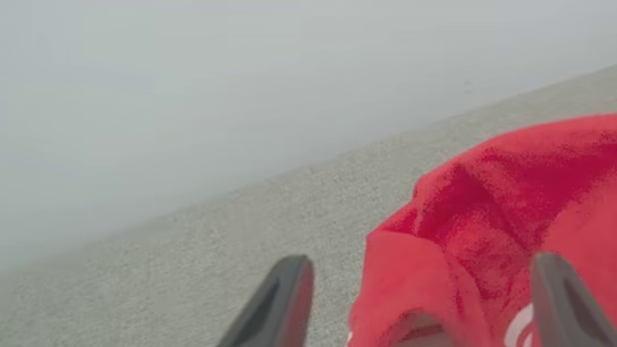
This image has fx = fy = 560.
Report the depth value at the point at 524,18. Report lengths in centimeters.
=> 51.9 centimeters
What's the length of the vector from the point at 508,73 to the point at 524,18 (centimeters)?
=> 5.4 centimeters
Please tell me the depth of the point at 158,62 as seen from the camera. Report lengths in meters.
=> 0.488 meters
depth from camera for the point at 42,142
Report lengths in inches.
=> 19.8 inches
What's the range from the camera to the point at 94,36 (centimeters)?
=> 47.2 centimeters
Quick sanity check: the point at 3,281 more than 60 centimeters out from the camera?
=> No
